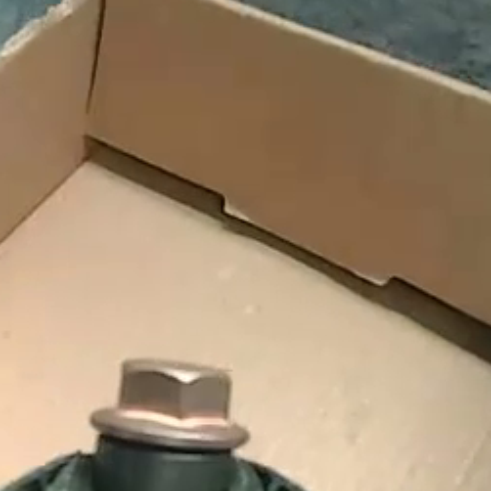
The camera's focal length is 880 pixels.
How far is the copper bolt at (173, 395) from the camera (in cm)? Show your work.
True size ≈ 1.1 cm
Opposite edges: (167, 447), (178, 363)
Size in pixels = √((178 − 167)² + (447 − 363)²) = 85 px
Depth = focal length × true size / size in pixels = 880 × 1.1 / 85 = 11.4 cm
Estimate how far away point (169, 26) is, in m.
0.22
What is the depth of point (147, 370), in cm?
11.5
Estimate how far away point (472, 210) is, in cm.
20.0
